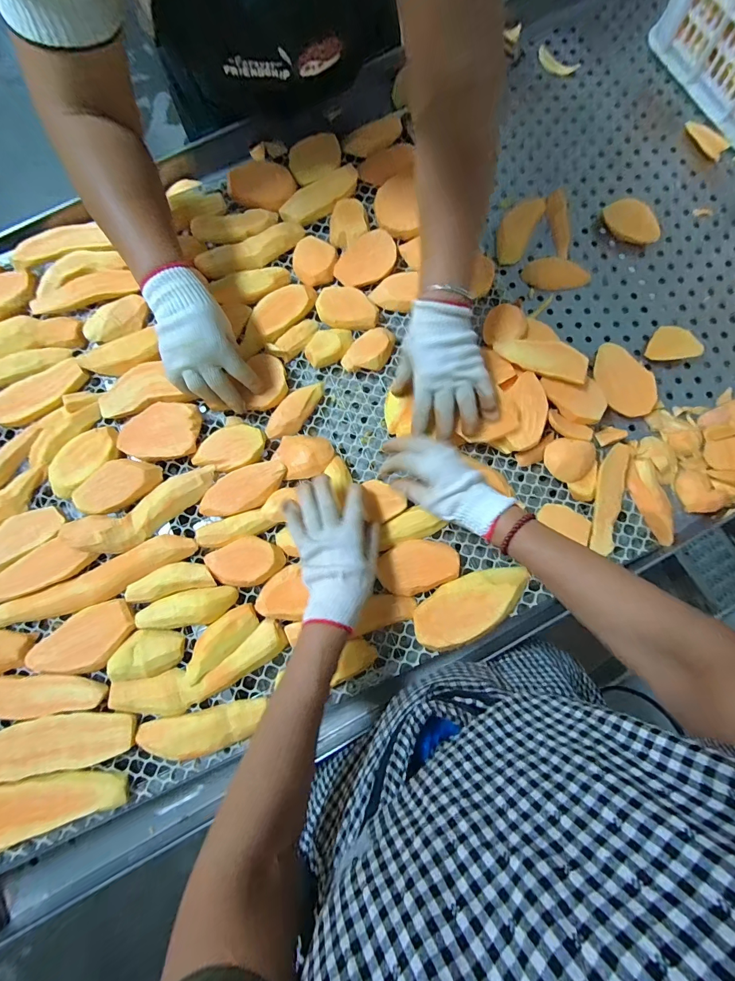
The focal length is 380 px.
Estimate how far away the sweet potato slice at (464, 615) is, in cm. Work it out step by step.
Edges: (415, 635), (529, 577)
Actual span ≈ 16.3 cm
Span in pixels = sqrt((529 - 415)^2 + (635 - 577)^2) = 128 px
Distance from the camera = focal length * actual span / span in pixels = 380 * 16.3 / 128 = 48.4 cm
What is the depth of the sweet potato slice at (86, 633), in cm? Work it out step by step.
Edges: (33, 673), (125, 602)
Actual span ≈ 14.5 cm
Span in pixels = sqrt((125 - 33)^2 + (673 - 602)^2) = 116 px
Distance from the camera = focal length * actual span / span in pixels = 380 * 14.5 / 116 = 47.5 cm
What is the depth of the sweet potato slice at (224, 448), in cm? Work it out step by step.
Edges: (192, 463), (264, 435)
Actual span ≈ 10.7 cm
Span in pixels = sqrt((264 - 192)^2 + (463 - 435)^2) = 77 px
Distance from the camera = focal length * actual span / span in pixels = 380 * 10.7 / 77 = 52.8 cm
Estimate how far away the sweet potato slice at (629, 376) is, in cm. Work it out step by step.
Edges: (597, 351), (654, 409)
Actual span ≈ 12.0 cm
Span in pixels = sqrt((654 - 597)^2 + (409 - 351)^2) = 81 px
Distance from the camera = focal length * actual span / span in pixels = 380 * 12.0 / 81 = 56.3 cm
